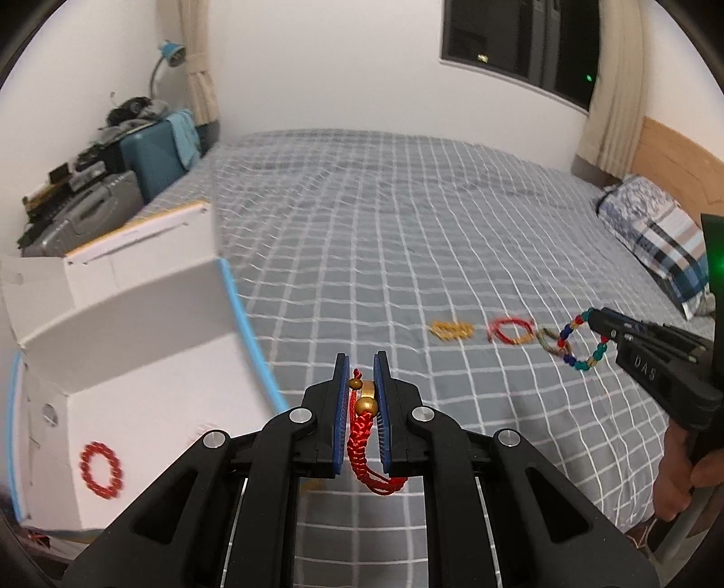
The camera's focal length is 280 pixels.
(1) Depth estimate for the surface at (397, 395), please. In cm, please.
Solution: 8.8 cm
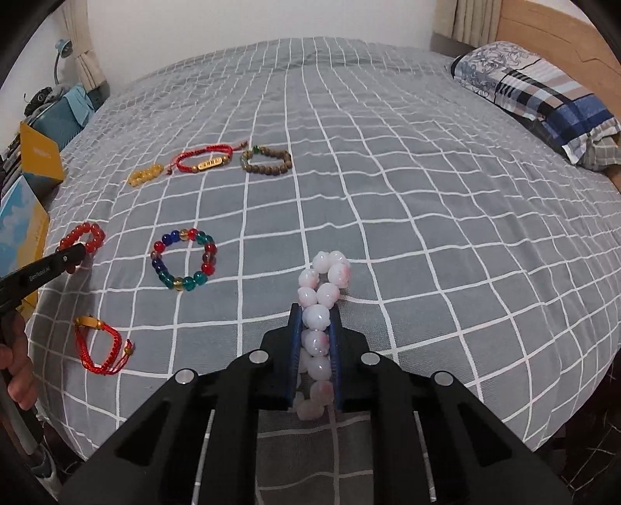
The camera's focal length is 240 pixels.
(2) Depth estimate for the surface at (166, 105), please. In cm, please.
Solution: 50.1 cm
